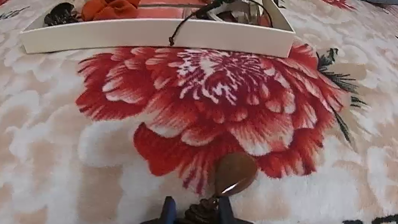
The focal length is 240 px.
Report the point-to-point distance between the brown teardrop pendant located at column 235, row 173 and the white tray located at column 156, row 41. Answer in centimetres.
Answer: ~17.1 cm.
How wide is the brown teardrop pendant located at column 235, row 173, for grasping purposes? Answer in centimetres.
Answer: ~2.9 cm.
